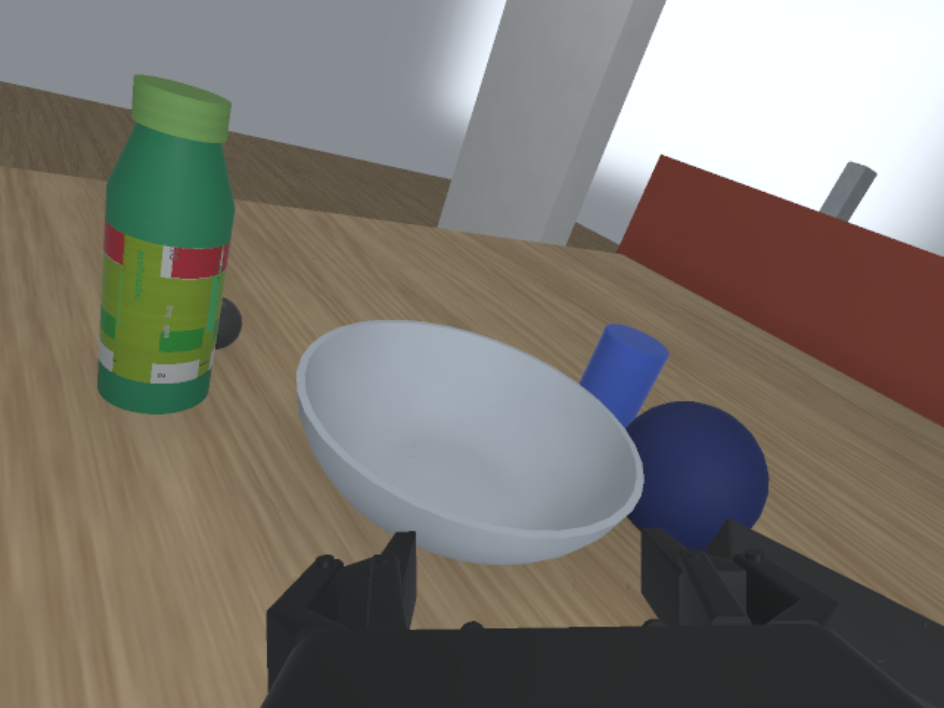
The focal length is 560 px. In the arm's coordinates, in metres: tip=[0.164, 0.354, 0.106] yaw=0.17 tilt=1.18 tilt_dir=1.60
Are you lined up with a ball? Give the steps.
Ball: at (696, 472)
Spot straight below the gripper: (488, 640)
Gap right in the image ≈ 0.072 m
Gap up in the image ≈ 0.055 m
Image right, in the arm's axes = (cos(yaw), sin(yaw)) = (cos(0.17), sin(0.17)) = (0.986, 0.169)
Image up, in the arm's axes = (-sin(yaw), cos(yaw)) = (-0.169, 0.986)
Move = gap right * image right + gap up * image up = 0.072 * (0.986, 0.169) + 0.055 * (-0.169, 0.986) = (0.062, 0.066) m
Target = tip + move = (0.164, 0.354) + (0.062, 0.066) = (0.226, 0.420) m
Distance to move = sqrt(0.062^2 + 0.066^2) = 0.091 m
Lined up (within 0.02 m)? 0.091 >= 0.02, so no
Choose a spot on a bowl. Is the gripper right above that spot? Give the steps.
Bowl: at (465, 441)
Spot straight below the gripper: (488, 640)
Gap right in the image ≈ -0.010 m
Gap up in the image ≈ 0.102 m
Image right, in the arm's axes = (cos(yaw), sin(yaw)) = (cos(0.17), sin(0.17)) = (0.986, 0.169)
Image up, in the arm's axes = (-sin(yaw), cos(yaw)) = (-0.169, 0.986)
Move = gap right * image right + gap up * image up = -0.010 * (0.986, 0.169) + 0.102 * (-0.169, 0.986) = (-0.027, 0.099) m
Target = tip + move = (0.164, 0.354) + (-0.027, 0.099) = (0.137, 0.453) m
Distance to move = sqrt((-0.027)^2 + 0.099^2) = 0.103 m
Lined up (within 0.02 m)? 0.103 >= 0.02, so no
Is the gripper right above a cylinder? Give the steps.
Cylinder: at (624, 370)
Spot straight below the gripper: (488, 640)
Gap right in the image ≈ 0.061 m
Gap up in the image ≈ 0.132 m
Image right, in the arm's axes = (cos(yaw), sin(yaw)) = (cos(0.17), sin(0.17)) = (0.986, 0.169)
Image up, in the arm's axes = (-sin(yaw), cos(yaw)) = (-0.169, 0.986)
Move = gap right * image right + gap up * image up = 0.061 * (0.986, 0.169) + 0.132 * (-0.169, 0.986) = (0.038, 0.140) m
Target = tip + move = (0.164, 0.354) + (0.038, 0.140) = (0.202, 0.494) m
Distance to move = sqrt(0.038^2 + 0.140^2) = 0.145 m
Lined up (within 0.02 m)? 0.145 >= 0.02, so no
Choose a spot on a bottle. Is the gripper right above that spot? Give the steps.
Bottle: at (165, 250)
Spot straight below the gripper: (488, 640)
Gap right in the image ≈ -0.142 m
Gap up in the image ≈ 0.069 m
Image right, in the arm's axes = (cos(yaw), sin(yaw)) = (cos(0.17), sin(0.17)) = (0.986, 0.169)
Image up, in the arm's axes = (-sin(yaw), cos(yaw)) = (-0.169, 0.986)
Move = gap right * image right + gap up * image up = -0.142 * (0.986, 0.169) + 0.069 * (-0.169, 0.986) = (-0.152, 0.044) m
Target = tip + move = (0.164, 0.354) + (-0.152, 0.044) = (0.012, 0.398) m
Distance to move = sqrt((-0.152)^2 + 0.044^2) = 0.158 m
Lined up (within 0.02 m)? 0.158 >= 0.02, so no
